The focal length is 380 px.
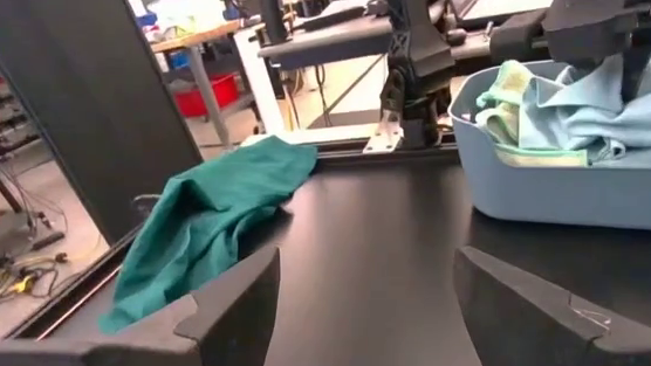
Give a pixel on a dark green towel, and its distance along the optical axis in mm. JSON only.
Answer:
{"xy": [208, 220], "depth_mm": 491}

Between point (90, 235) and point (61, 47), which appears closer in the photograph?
point (61, 47)

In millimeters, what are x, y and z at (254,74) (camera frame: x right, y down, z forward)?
(-633, -974, 3449)

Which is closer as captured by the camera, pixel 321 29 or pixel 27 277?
pixel 321 29

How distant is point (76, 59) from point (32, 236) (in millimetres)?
2093

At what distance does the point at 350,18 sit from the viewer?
1162mm

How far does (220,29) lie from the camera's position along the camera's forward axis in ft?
9.812

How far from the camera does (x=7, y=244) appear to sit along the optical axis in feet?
9.435

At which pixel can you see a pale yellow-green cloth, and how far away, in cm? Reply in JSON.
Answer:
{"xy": [506, 98], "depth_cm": 39.0}

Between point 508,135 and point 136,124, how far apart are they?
5.521 feet

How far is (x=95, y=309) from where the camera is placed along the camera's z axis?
0.440m

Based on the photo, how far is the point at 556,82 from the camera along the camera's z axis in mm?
365

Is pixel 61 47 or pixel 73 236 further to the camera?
pixel 73 236

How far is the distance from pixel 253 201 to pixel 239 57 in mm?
3172

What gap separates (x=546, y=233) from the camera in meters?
0.374

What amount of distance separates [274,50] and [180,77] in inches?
97.26

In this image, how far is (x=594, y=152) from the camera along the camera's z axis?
33.3cm

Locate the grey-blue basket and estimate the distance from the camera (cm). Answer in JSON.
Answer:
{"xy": [575, 186], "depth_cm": 33.0}

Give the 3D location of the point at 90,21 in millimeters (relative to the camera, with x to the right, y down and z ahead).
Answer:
(-915, -630, 1508)

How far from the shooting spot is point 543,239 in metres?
0.368
